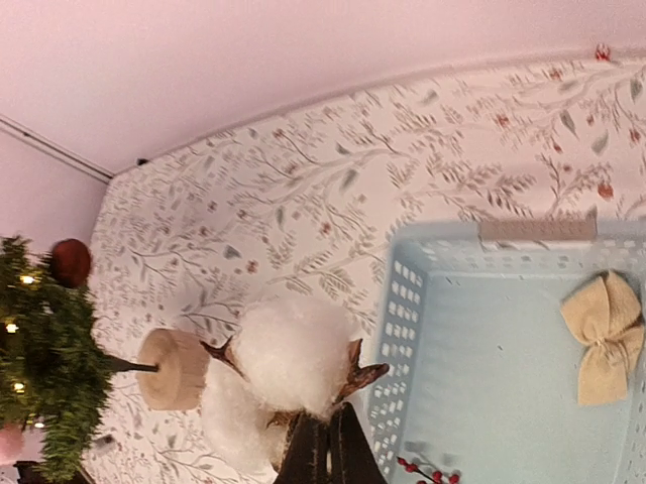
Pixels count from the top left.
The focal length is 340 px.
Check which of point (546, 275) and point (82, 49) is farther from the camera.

point (82, 49)

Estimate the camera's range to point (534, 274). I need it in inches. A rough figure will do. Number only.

10

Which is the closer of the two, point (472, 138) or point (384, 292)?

point (384, 292)

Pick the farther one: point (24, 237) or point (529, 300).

point (24, 237)

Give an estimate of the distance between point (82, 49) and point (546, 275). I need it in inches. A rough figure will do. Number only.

26

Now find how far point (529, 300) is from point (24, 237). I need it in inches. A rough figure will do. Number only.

39

